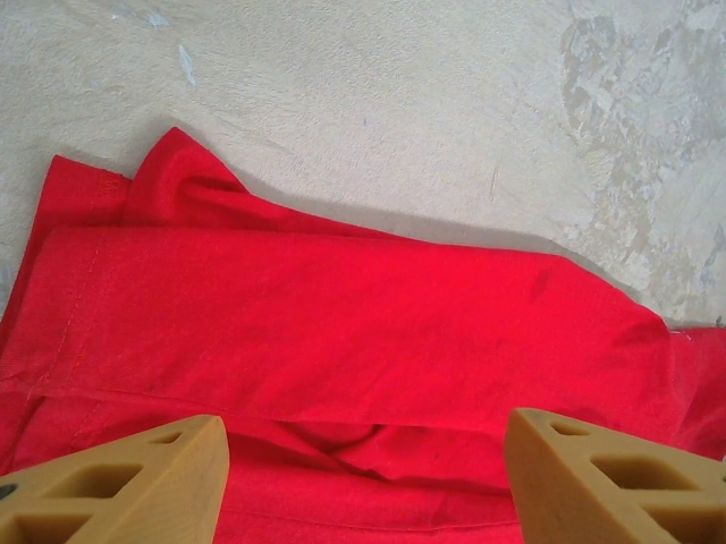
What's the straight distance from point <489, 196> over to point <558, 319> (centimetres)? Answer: 9.2
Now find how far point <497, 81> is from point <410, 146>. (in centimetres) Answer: 6.9
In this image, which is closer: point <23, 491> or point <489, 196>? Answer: point <23, 491>
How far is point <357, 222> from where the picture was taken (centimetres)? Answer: 20.6
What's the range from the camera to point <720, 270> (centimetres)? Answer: 42.0
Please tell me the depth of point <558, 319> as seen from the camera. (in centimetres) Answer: 27.4
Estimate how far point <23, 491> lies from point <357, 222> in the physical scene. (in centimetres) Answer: 16.0
